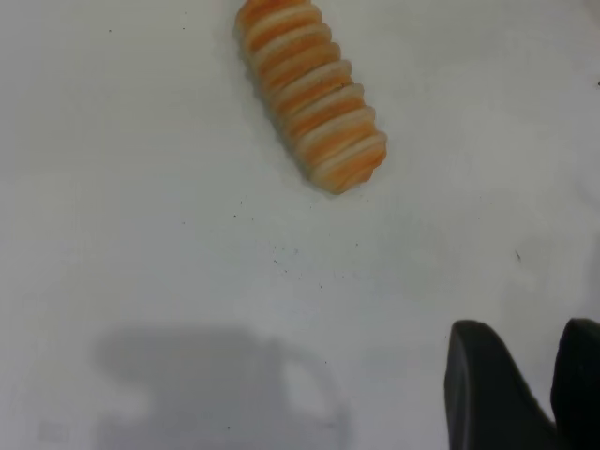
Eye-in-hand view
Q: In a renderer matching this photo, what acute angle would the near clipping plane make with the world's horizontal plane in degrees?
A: 14°.
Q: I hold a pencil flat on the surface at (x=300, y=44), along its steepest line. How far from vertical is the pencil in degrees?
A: 87°.
